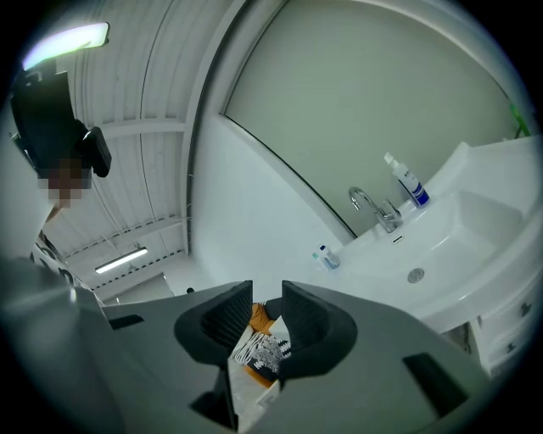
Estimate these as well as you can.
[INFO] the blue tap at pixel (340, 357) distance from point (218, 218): Can't see any blue tap.
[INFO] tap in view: Yes.
